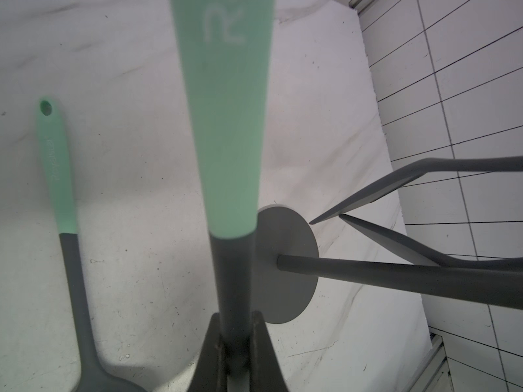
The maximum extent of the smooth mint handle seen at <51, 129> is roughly 11.1 centimetres.
